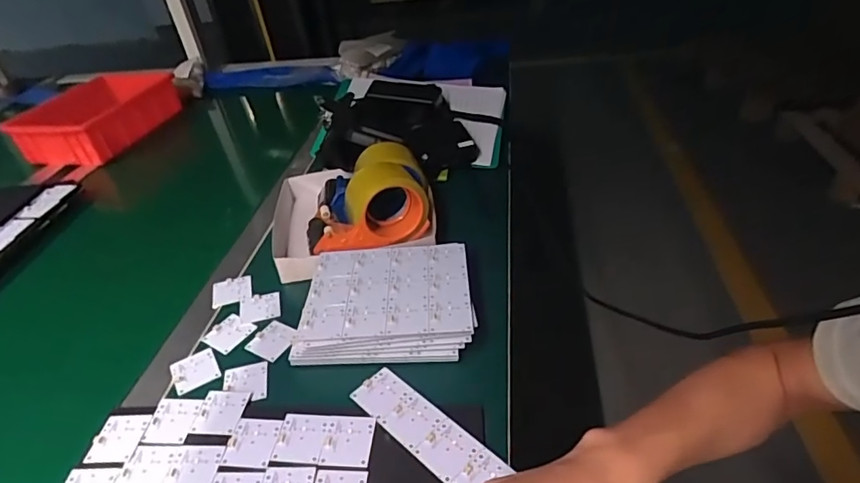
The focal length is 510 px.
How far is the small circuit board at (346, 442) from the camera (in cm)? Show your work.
Edge pixels: (317, 464), (374, 419)
Real size ~ 6.7 cm
Size in pixels = sqrt((374 - 317)**2 + (464 - 419)**2) = 73 px
Distance = focal length * real size / size in pixels = 510 * 6.7 / 73 = 46.8 cm
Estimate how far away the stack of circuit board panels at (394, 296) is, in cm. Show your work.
Edge pixels: (297, 328), (476, 322)
Real size ~ 20.6 cm
Size in pixels = sqrt((476 - 297)**2 + (328 - 322)**2) = 179 px
Distance = focal length * real size / size in pixels = 510 * 20.6 / 179 = 58.7 cm
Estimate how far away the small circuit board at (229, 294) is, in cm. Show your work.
Edge pixels: (212, 296), (251, 285)
Real size ~ 5.3 cm
Size in pixels = sqrt((251 - 212)**2 + (296 - 285)**2) = 41 px
Distance = focal length * real size / size in pixels = 510 * 5.3 / 41 = 65.9 cm
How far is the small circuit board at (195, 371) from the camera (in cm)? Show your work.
Edge pixels: (171, 382), (217, 361)
Real size ~ 5.4 cm
Size in pixels = sqrt((217 - 171)**2 + (382 - 361)**2) = 51 px
Distance = focal length * real size / size in pixels = 510 * 5.4 / 51 = 54.0 cm
